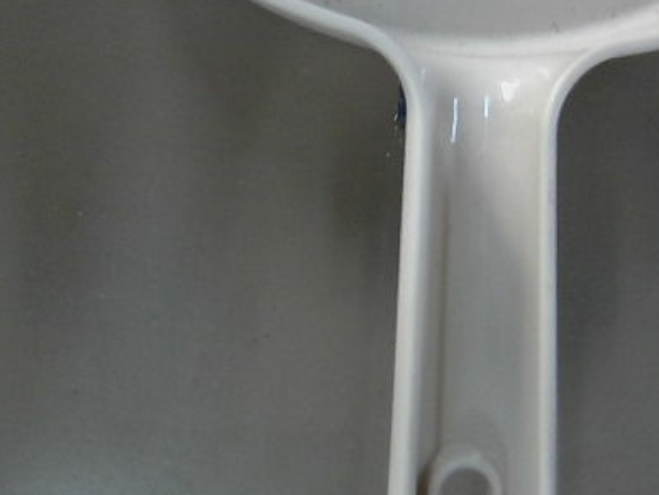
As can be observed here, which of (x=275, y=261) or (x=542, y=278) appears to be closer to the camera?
(x=542, y=278)

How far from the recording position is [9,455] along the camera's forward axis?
0.227 m

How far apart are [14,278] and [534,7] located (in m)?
0.163

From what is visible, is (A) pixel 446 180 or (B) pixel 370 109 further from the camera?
(B) pixel 370 109

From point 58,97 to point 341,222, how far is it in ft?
0.278

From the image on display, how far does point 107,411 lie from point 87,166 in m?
0.068

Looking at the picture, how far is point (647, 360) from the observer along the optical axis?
8.75 inches

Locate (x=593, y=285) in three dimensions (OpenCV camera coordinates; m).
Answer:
(0.076, 0.011, 0.221)

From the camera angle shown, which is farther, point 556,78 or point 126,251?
point 126,251

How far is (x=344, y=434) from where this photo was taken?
22.5 centimetres

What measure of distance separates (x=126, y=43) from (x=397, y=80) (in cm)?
7.5

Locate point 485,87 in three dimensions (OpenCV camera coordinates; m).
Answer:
(0.032, -0.033, 0.159)

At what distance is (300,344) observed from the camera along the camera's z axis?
0.224 meters

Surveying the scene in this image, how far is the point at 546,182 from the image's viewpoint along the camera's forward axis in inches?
5.93

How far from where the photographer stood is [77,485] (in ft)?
0.746

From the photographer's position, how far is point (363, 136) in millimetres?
220

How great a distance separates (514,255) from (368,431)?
93 mm

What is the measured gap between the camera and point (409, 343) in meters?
0.149

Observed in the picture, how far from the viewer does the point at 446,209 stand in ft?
0.502

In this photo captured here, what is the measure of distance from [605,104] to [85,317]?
158mm

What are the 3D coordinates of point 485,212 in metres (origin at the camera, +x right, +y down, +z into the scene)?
(0.031, -0.007, 0.154)
